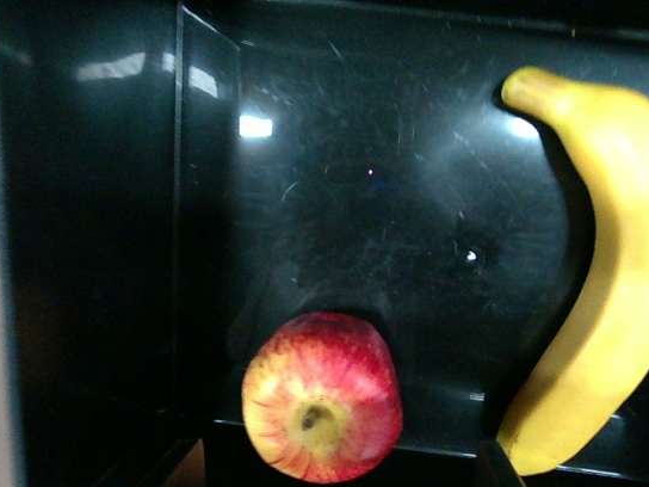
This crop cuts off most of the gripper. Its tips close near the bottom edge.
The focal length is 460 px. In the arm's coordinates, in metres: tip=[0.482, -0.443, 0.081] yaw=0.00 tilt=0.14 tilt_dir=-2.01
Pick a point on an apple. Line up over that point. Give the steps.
Apple: at (323, 396)
Spot straight below the gripper: (346, 435)
Offset right in the image ~ -0.009 m
Offset up in the image ~ 0.016 m
Image right, in the arm's axes = (cos(yaw), sin(yaw)) = (cos(0.00), sin(0.00)) = (1.000, 0.000)
Image up, in the arm's axes = (-sin(yaw), cos(yaw)) = (0.000, 1.000)
Move = offset right * image right + offset up * image up = -0.009 * (1.000, 0.000) + 0.016 * (0.000, 1.000) = (-0.009, 0.016) m
Target = tip + move = (0.482, -0.443) + (-0.009, 0.016) = (0.473, -0.427) m
Length of the move = sqrt((-0.009)**2 + 0.016**2) = 0.018 m
Lined up to begin with (within 0.02 m)? 0.018 < 0.02, so yes
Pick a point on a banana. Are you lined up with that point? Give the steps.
Banana: at (614, 263)
Spot straight below the gripper: (346, 435)
Offset right in the image ~ 0.112 m
Offset up in the image ~ 0.064 m
Image right, in the arm's axes = (cos(yaw), sin(yaw)) = (cos(0.00), sin(0.00)) = (1.000, 0.000)
Image up, in the arm's axes = (-sin(yaw), cos(yaw)) = (0.000, 1.000)
Move = offset right * image right + offset up * image up = 0.112 * (1.000, 0.000) + 0.064 * (0.000, 1.000) = (0.112, 0.064) m
Target = tip + move = (0.482, -0.443) + (0.112, 0.064) = (0.594, -0.379) m
Length of the move = sqrt(0.112**2 + 0.064**2) = 0.129 m
Lined up (within 0.02 m)? 0.129 >= 0.02, so no
